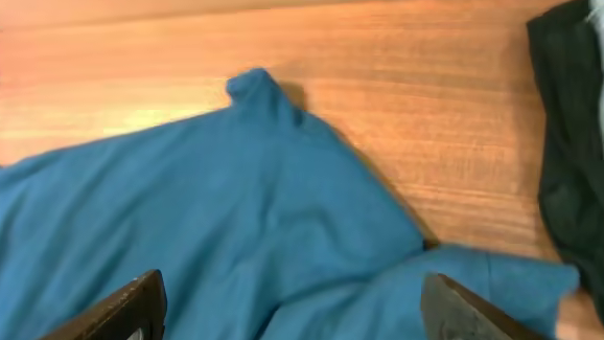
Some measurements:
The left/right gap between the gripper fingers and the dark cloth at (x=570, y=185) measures 204 millimetres right.
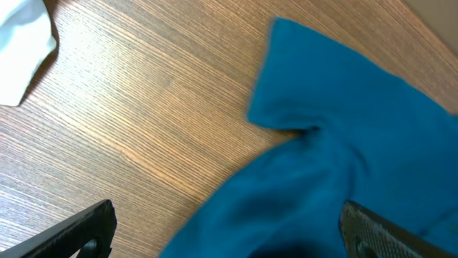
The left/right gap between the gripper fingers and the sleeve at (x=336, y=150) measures 136 millimetres right.
